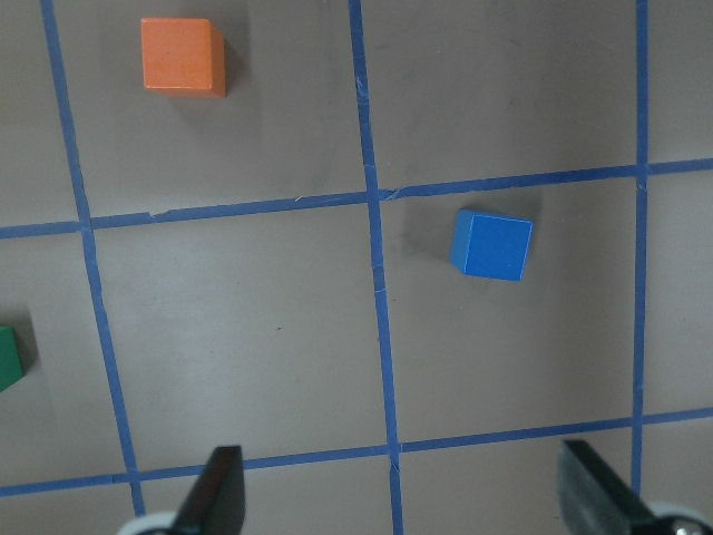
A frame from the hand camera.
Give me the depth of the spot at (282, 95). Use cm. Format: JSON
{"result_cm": 42.7}
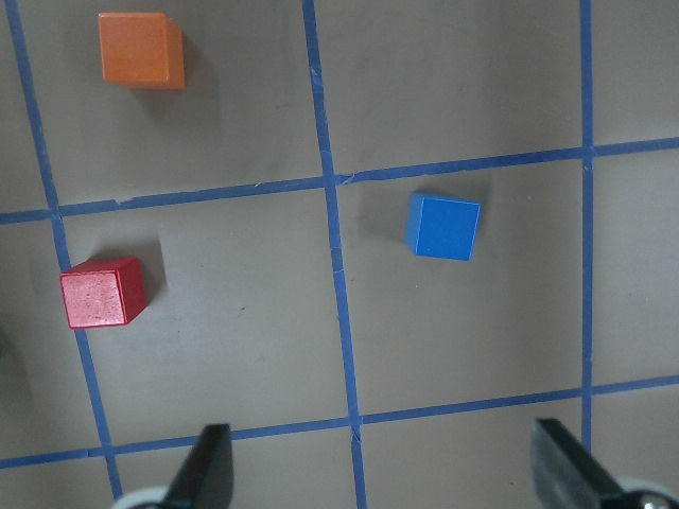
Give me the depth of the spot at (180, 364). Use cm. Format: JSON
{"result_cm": 47.2}
